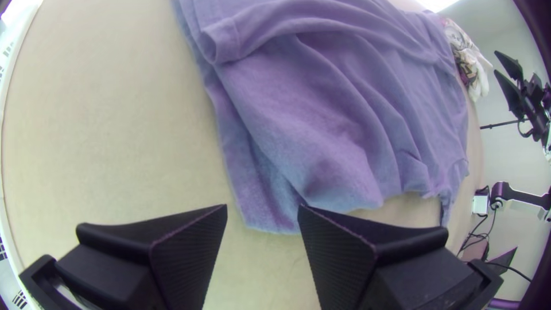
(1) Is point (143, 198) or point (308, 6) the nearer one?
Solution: Point (143, 198), by the look of it.
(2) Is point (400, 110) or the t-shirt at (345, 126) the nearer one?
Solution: The t-shirt at (345, 126), by the look of it.
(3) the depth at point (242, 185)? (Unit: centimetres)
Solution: Estimated at 13.4 cm.
